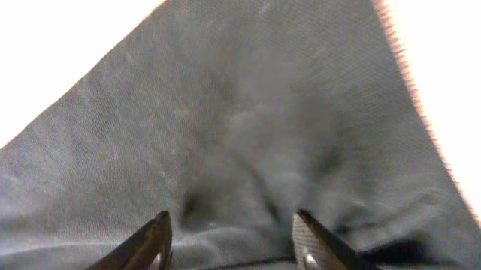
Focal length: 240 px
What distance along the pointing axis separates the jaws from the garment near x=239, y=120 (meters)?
0.022 m
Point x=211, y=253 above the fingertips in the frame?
No
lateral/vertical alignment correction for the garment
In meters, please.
Right: 0.000 m, up: 0.035 m
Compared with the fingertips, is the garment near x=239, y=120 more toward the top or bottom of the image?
Top
